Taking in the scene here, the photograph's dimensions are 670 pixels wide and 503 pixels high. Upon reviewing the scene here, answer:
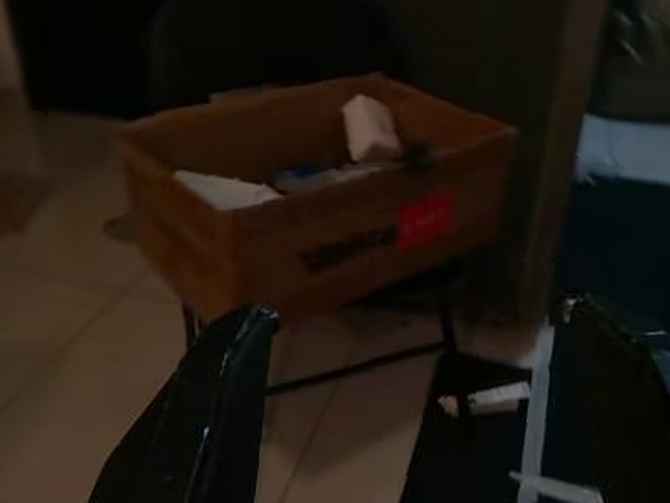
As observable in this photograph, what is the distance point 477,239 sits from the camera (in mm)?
899

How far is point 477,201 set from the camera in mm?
867

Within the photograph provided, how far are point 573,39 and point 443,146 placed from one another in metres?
0.301

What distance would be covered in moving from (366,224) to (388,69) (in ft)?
1.319

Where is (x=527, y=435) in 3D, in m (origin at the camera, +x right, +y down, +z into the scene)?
(0.317, 0.301, 1.114)

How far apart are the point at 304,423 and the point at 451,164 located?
559 millimetres

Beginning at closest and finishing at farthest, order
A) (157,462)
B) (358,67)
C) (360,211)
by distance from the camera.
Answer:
(157,462) < (360,211) < (358,67)

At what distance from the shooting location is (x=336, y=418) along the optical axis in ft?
3.842

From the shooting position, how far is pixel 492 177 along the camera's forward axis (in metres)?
0.865

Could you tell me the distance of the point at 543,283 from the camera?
1.288m

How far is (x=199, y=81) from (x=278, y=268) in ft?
1.245

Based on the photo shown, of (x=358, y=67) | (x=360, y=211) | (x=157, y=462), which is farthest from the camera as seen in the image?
(x=358, y=67)

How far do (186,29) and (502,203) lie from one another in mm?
510

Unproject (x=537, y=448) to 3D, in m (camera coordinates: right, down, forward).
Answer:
(0.325, 0.316, 1.086)

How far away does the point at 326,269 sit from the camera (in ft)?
2.566

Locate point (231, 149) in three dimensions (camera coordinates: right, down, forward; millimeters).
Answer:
(-141, -142, 952)

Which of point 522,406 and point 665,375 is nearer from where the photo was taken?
point 665,375

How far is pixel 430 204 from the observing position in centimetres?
82.2

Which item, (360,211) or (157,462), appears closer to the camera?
(157,462)

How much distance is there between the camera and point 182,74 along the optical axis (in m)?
0.978

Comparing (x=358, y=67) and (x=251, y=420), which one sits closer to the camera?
(x=251, y=420)

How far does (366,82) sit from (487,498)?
650 millimetres

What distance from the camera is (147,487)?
7.2 centimetres
